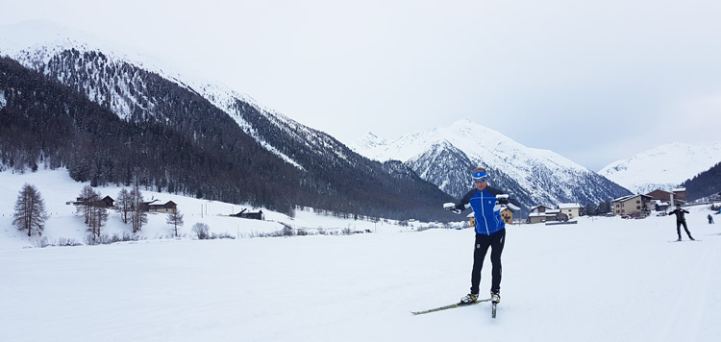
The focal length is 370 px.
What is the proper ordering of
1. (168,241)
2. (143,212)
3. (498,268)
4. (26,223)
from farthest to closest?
(143,212)
(26,223)
(168,241)
(498,268)

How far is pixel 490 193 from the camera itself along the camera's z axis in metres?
5.99

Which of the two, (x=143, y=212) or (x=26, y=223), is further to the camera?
(x=143, y=212)

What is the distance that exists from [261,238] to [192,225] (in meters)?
32.2

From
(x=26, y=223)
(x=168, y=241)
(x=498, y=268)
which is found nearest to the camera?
(x=498, y=268)

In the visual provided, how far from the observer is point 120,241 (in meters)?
29.2

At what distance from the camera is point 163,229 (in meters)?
55.0

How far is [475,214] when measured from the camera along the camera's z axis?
605 cm

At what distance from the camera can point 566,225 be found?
61.8 m

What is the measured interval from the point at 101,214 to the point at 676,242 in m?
61.3

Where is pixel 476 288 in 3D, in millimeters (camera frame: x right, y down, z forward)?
(1845, 1876, 5816)

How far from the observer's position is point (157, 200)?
73938mm

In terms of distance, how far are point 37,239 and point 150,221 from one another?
14244 millimetres

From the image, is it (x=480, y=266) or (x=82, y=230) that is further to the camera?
(x=82, y=230)

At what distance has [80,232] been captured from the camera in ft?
163

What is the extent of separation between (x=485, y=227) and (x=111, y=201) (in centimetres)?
7901

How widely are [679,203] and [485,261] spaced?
10.7m

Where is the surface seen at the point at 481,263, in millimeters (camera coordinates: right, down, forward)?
(1939, 1491, 5867)

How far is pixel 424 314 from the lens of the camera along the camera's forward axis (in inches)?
209

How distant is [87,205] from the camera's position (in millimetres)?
52062

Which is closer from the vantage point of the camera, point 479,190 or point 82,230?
point 479,190

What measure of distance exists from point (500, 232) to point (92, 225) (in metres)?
59.9

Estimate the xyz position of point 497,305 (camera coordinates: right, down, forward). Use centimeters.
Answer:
(217, 214, 579)
